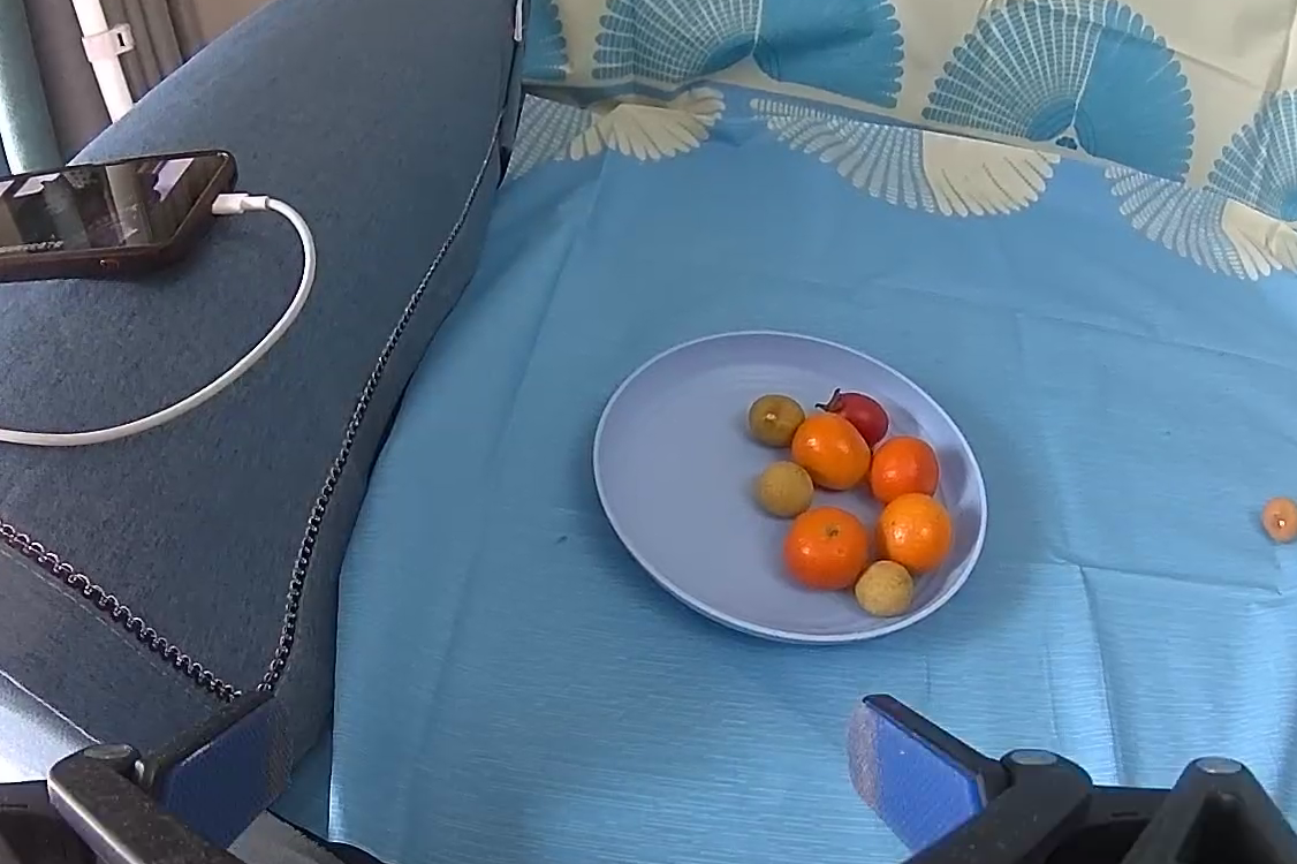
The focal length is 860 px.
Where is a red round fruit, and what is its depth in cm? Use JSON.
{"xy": [871, 418], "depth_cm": 43.0}
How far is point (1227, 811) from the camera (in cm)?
7.4
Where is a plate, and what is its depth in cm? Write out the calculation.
Position in the image: (679, 460)
Opposite edges: (594, 439), (983, 536)
Span in the image = sqrt((983 - 594)^2 + (536 - 439)^2) = 401 px
Physical span ≈ 19.8 cm
Distance from the camera = focal length * physical span / span in the image = 860 * 19.8 / 401 = 42.5 cm
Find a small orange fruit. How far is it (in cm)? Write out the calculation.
Position in the image: (826, 543)
Opposite edges: (784, 548), (869, 548)
Span in the image = 869 - 784 = 85 px
Physical span ≈ 3.9 cm
Distance from the camera = focal length * physical span / span in the image = 860 * 3.9 / 85 = 39.5 cm
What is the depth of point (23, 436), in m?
0.244
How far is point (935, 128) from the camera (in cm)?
65.4
